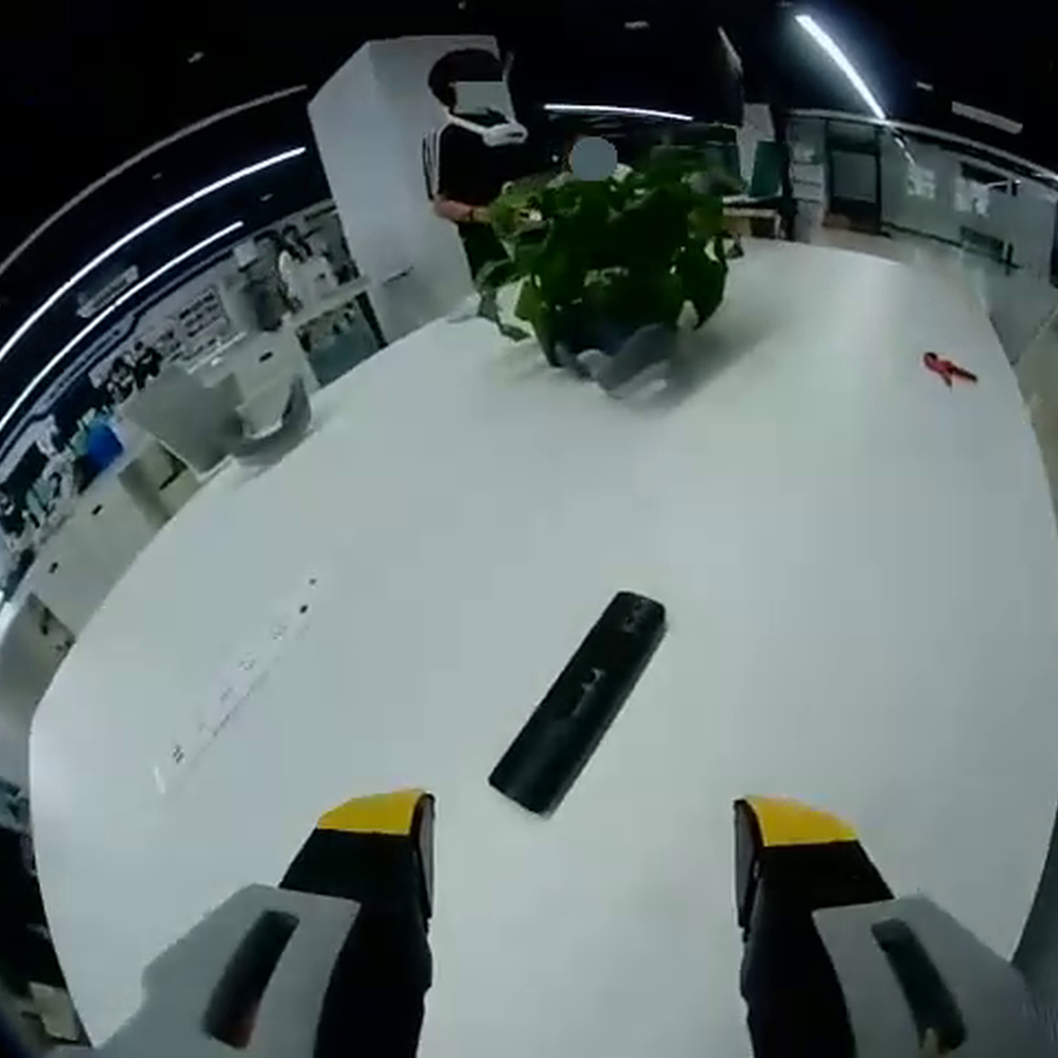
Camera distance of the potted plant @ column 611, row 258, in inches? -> About 18.0 in from the camera.
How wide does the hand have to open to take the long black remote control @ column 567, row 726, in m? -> Something like 0.039 m.
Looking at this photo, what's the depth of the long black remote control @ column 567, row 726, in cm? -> Maybe 25.4 cm.
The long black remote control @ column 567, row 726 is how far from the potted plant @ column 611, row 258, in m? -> I get 0.490 m.
